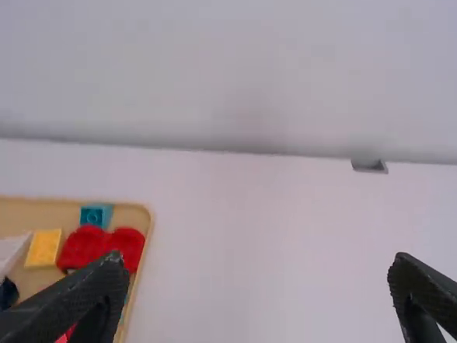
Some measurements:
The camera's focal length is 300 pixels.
[INFO] gripper lateral delta to the teal block at (95,215): 21.9 centimeters to the left
[INFO] fingertip distance (the yellow block at (43,248)): 39.4 centimeters
[INFO] fingertips to the teal block at (95,215) along approach axis: 26.5 centimeters
